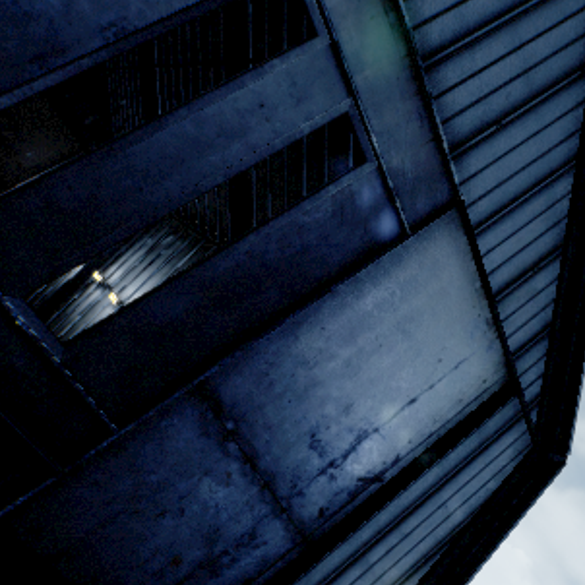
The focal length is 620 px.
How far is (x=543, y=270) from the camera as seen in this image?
1003 centimetres

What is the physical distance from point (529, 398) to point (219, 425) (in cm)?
586

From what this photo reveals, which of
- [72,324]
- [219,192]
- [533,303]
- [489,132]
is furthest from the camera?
[72,324]

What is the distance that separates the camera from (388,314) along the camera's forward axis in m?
8.89

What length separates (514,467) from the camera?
438 inches

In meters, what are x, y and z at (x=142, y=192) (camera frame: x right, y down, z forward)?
(-1.52, -1.02, 6.92)

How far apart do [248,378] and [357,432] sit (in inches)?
82.6

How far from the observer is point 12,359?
683 centimetres

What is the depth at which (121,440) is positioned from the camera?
7.71 meters

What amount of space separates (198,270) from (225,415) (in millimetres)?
2039

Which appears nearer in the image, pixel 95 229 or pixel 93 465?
pixel 95 229

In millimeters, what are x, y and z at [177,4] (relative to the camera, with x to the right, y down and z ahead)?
(-1084, -2818, 6582)

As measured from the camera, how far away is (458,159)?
8691 mm

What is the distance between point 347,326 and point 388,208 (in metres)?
1.72

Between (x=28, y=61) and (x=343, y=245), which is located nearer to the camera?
(x=28, y=61)

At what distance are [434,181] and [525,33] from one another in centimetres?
252

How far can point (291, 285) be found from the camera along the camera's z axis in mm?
7935

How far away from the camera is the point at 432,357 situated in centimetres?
947

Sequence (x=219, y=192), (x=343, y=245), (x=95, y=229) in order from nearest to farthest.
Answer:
1. (x=95, y=229)
2. (x=343, y=245)
3. (x=219, y=192)

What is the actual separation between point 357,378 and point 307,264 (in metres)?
2.04

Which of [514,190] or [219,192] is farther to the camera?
[219,192]

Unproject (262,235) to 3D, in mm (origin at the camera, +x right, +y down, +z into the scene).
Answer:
(-319, -663, 7586)

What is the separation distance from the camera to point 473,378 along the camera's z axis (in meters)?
9.99
